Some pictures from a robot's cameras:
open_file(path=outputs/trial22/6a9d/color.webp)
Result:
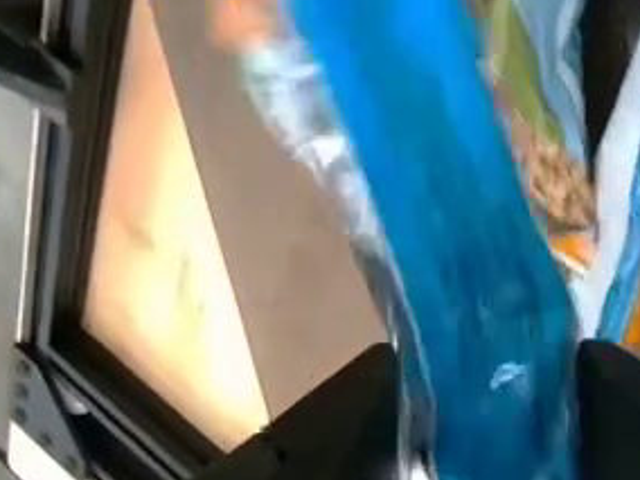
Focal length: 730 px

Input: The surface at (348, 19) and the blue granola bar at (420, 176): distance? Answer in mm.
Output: Approximately 22 mm.
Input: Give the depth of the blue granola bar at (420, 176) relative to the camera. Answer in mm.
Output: Its depth is about 93 mm.
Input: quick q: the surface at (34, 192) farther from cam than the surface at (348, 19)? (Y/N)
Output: Y
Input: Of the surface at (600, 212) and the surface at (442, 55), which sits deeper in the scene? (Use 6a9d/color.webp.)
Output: the surface at (600, 212)
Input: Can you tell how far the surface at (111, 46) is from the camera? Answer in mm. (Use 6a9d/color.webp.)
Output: I'd estimate 288 mm.
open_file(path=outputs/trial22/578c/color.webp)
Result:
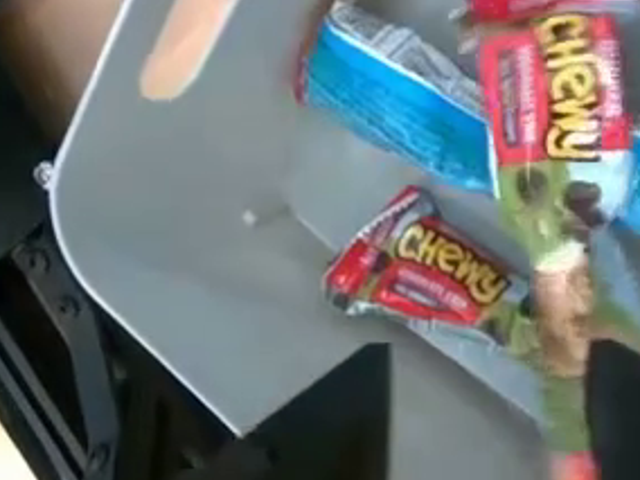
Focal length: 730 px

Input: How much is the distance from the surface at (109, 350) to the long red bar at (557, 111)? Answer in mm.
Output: Best guess: 183 mm.
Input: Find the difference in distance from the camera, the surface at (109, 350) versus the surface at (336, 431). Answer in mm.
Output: Roughly 194 mm farther from the camera.
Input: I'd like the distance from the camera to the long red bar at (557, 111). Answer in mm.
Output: Approximately 153 mm.
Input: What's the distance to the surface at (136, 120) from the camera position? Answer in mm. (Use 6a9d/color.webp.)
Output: Roughly 302 mm from the viewpoint.
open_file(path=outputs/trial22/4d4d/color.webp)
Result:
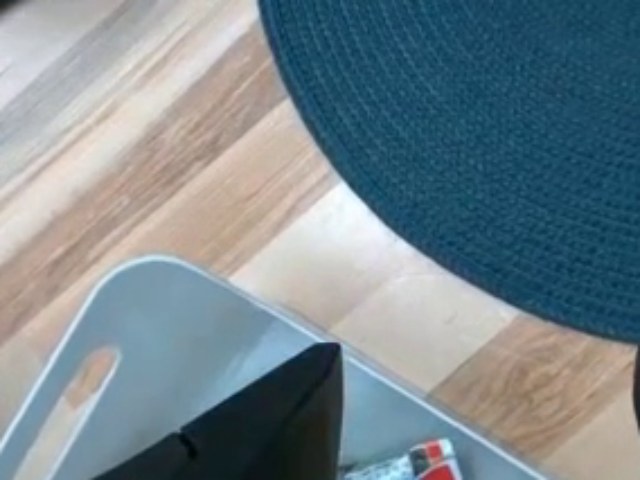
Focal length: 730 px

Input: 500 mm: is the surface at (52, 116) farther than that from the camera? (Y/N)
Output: N
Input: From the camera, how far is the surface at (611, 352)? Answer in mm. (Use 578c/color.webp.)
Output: It's 96 mm away.
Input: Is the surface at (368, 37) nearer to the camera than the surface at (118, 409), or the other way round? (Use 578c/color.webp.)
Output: The surface at (368, 37), it seems.
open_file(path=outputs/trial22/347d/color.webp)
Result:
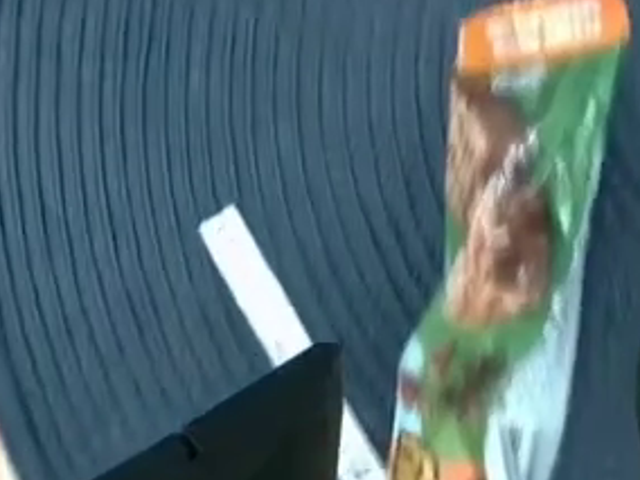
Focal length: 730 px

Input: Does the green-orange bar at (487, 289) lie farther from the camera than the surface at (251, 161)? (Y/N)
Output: N
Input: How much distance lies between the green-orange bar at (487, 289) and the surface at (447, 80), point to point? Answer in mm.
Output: Roughly 50 mm.
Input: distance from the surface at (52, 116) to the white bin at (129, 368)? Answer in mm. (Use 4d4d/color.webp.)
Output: Around 138 mm, point to point.
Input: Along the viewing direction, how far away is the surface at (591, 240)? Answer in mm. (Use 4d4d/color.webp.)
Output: Depth: 266 mm.
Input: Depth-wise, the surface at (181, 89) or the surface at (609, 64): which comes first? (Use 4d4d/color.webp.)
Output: The surface at (609, 64) sits closer.
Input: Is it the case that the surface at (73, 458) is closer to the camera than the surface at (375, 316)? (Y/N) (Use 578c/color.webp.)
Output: N
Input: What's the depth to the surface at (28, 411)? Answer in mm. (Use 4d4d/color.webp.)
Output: 235 mm from the camera.
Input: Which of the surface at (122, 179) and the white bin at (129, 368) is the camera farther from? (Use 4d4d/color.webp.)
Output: It would be the surface at (122, 179).
